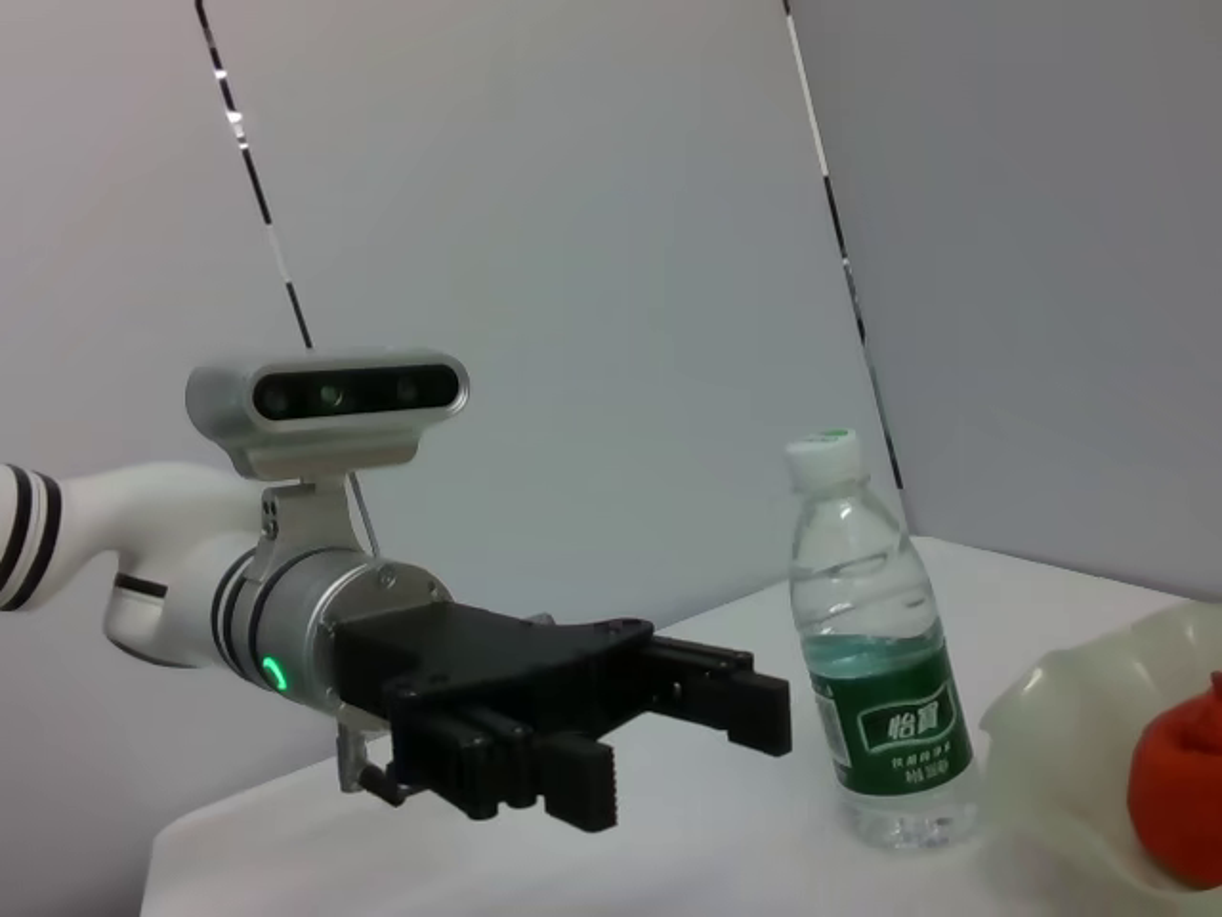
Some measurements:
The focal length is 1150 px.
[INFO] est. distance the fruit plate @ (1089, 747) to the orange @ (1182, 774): 7 centimetres
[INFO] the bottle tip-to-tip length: 18 centimetres
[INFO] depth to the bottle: 48 centimetres
